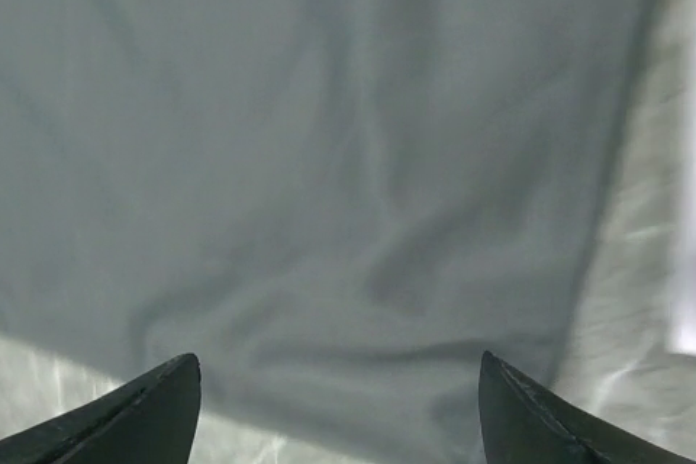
How far must the fingertips go to be at the hem located at column 360, row 418? -> Around 13.6 cm to the hem located at column 360, row 418.
